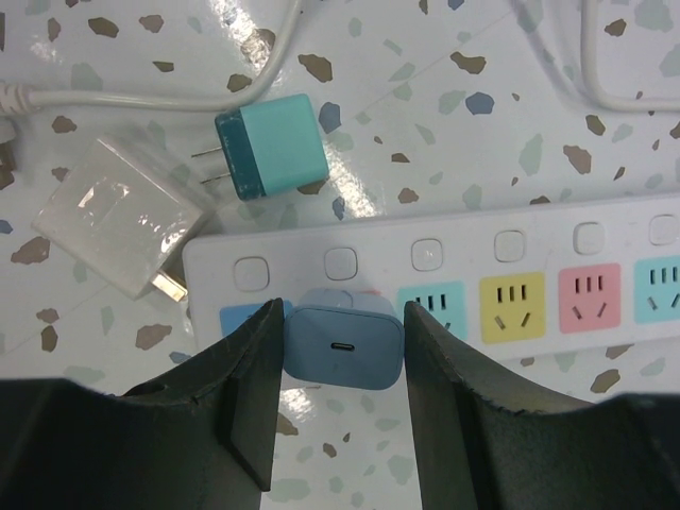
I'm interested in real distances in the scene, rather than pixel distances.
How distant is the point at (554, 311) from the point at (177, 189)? About 19.4 centimeters apart.
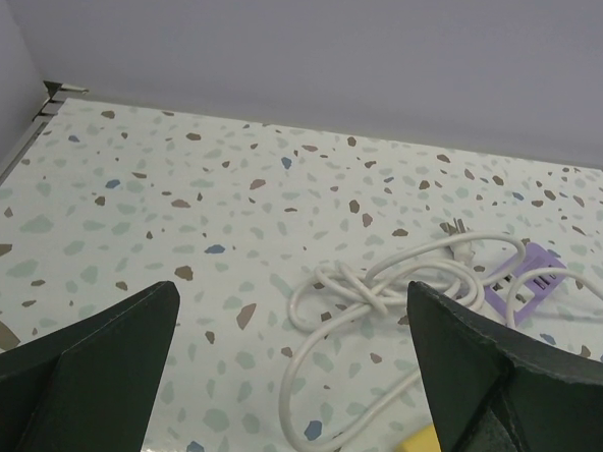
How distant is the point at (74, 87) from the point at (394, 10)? About 44.3 centimeters apart.
